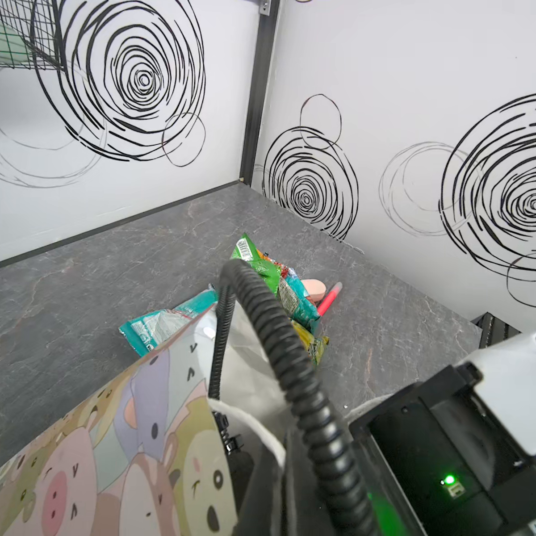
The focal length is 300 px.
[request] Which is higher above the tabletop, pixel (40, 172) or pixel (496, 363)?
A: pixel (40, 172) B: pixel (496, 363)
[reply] B: pixel (496, 363)
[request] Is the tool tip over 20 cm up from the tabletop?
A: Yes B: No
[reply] A: Yes
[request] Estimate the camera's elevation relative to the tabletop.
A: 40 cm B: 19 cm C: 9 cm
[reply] A: 40 cm
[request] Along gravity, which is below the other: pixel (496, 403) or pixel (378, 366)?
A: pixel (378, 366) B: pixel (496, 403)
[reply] A: pixel (378, 366)
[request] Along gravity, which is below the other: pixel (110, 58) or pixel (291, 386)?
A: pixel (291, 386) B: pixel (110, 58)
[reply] B: pixel (110, 58)
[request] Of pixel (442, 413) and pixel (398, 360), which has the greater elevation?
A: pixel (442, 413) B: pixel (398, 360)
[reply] A: pixel (442, 413)
